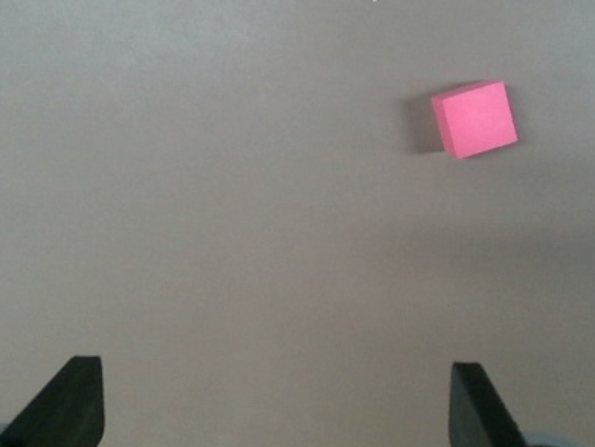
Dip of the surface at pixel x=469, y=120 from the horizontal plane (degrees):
2
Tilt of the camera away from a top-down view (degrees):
15
